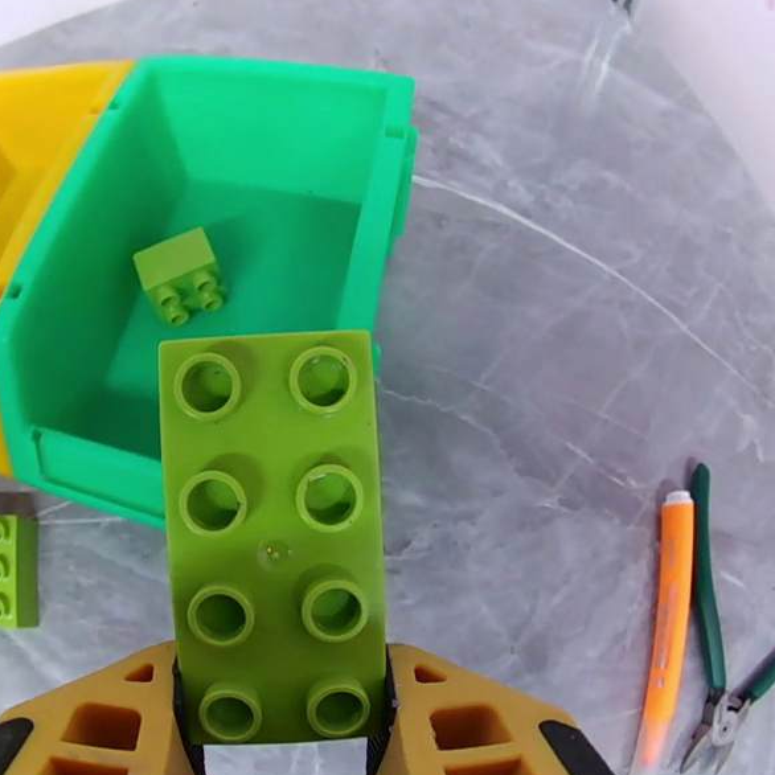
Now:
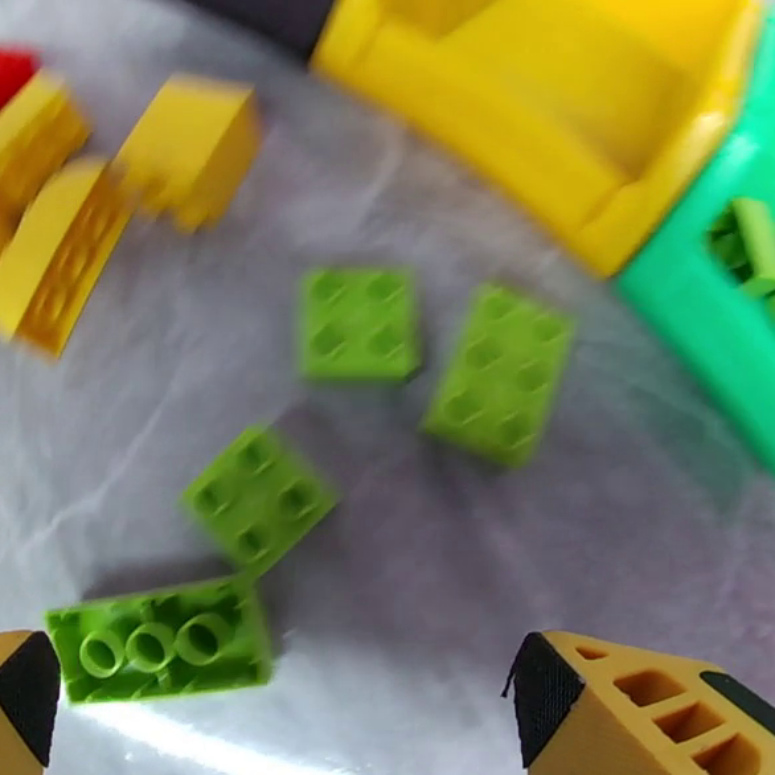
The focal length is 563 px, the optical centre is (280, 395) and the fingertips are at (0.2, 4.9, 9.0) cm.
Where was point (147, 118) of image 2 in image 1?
out of view
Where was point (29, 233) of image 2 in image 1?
out of view
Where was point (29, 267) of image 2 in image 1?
out of view
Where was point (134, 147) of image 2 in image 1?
out of view
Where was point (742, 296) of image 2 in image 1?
[81, 441]
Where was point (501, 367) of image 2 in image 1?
out of view
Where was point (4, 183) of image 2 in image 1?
out of view
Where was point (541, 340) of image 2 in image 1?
out of view
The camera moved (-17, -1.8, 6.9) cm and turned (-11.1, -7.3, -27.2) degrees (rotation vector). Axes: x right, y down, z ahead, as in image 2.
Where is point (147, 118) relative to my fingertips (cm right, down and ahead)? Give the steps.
Match in image 1: out of view, so can't triangulate
Depth ≈ 16.6 cm
Right of the camera ≈ -4.5 cm
Down from the camera ≈ -9.2 cm
From the fingertips = (right, down, depth) - fingertips = (-4.5, -9.2, 16.6) - (0.2, 4.9, 9.0) = (-4.7, -14.1, 7.6) cm
Between the fingers? no
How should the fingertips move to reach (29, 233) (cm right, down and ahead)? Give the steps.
Match in image 1: out of view, so can't triangulate
Depth ≈ 16.2 cm
Right of the camera ≈ -8.1 cm
Down from the camera ≈ -5.2 cm
From the fingertips = (right, down, depth) - fingertips = (-8.1, -5.2, 16.2) - (0.2, 4.9, 9.0) = (-8.3, -10.1, 7.2) cm
Between the fingers? no
